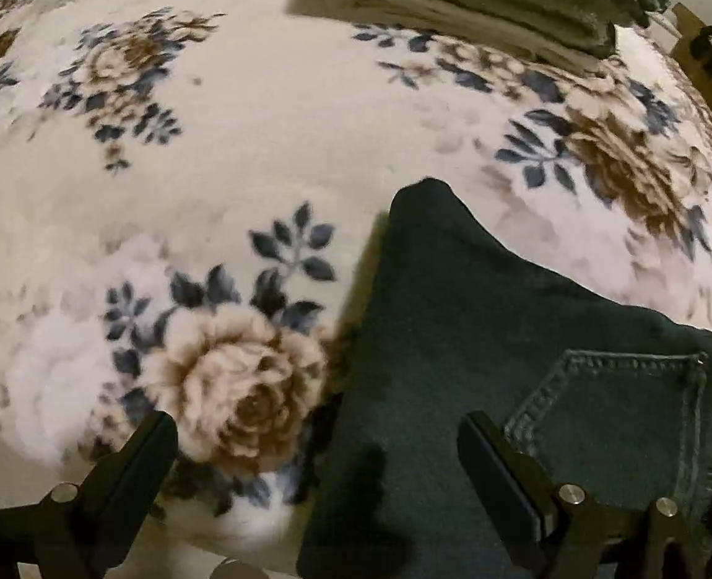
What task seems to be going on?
Folding clothes
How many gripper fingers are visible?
Two fingers
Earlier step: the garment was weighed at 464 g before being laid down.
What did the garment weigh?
The garment weighed 464 g.
Which of the point at <44, 434> and the point at <117, 13> is at the front, depth-wise?
point at <44, 434>
How far away does the floral blanket near <220, 147> sit from the point where this was shot (metres)? Digits only.
0.233
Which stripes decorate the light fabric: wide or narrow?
Flowers
